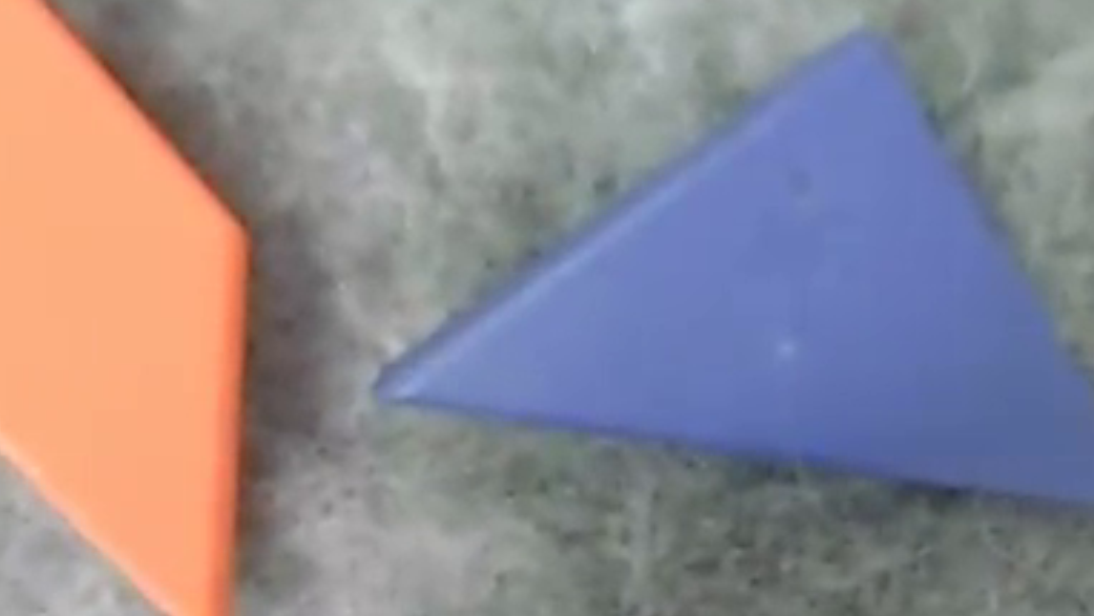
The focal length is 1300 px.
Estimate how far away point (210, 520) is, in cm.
10.5
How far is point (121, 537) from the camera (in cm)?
10.2
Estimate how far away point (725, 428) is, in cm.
10.3
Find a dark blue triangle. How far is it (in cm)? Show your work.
Location: (803, 316)
Edges: (760, 457), (823, 50)
Apparent span = √((823 - 760)² + (457 - 50)²) = 412 px
Actual span ≈ 3.2 cm
Depth = focal length × actual span / apparent span = 1300 × 3.2 / 412 = 10.1 cm
